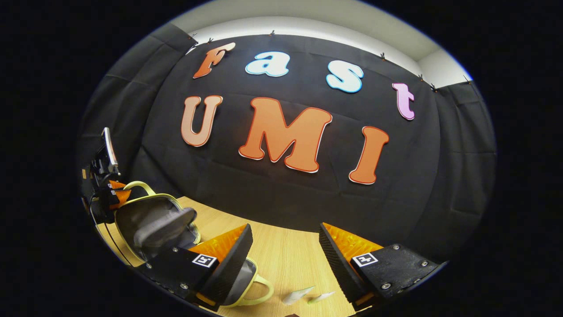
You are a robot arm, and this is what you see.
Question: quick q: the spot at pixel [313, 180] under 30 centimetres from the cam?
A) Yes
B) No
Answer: B) No

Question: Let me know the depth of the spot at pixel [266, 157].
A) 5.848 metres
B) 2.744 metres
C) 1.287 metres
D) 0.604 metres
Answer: D) 0.604 metres

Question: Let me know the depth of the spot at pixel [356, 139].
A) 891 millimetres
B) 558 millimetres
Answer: B) 558 millimetres

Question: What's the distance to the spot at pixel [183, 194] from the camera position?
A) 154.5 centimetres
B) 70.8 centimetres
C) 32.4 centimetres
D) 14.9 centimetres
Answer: B) 70.8 centimetres

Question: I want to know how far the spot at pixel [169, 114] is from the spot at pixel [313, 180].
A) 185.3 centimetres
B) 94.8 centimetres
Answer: B) 94.8 centimetres

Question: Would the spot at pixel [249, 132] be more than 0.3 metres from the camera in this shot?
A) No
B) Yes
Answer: B) Yes

